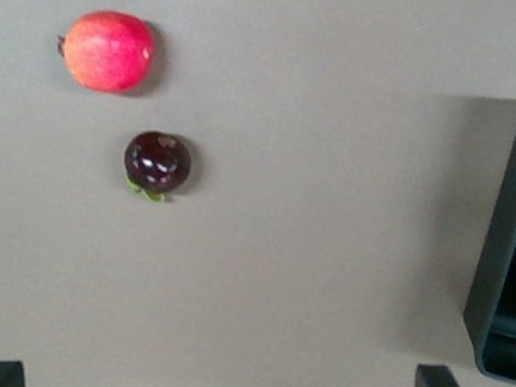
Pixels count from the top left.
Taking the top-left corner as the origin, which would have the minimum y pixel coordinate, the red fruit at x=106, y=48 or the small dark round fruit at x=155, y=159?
the red fruit
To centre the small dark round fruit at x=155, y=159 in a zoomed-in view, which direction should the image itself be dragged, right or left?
right
